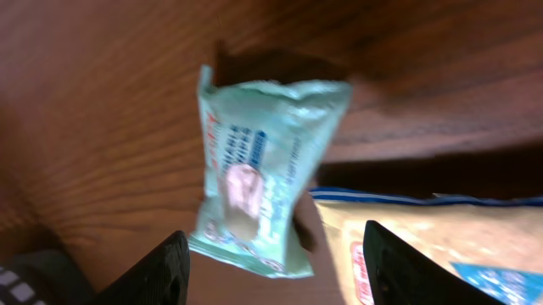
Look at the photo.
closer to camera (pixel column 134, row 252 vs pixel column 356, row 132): pixel column 356, row 132
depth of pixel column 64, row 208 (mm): 288
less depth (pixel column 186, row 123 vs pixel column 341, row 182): pixel column 341, row 182
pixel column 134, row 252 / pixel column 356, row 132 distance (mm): 241
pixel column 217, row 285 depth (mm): 233
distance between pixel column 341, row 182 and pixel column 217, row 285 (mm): 150
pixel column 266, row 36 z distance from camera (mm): 142
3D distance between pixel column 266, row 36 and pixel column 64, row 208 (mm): 287
